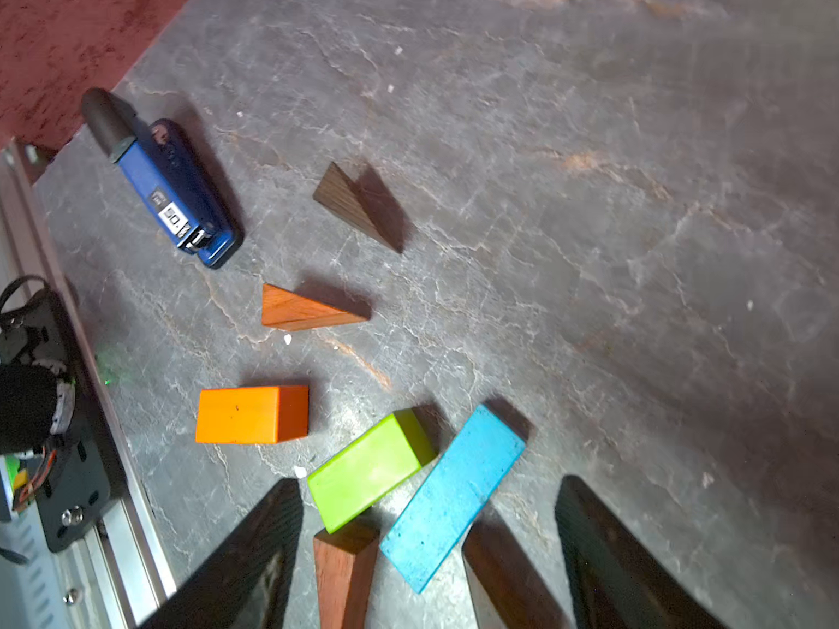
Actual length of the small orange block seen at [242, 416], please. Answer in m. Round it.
0.07

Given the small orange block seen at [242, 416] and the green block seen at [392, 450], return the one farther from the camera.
small orange block

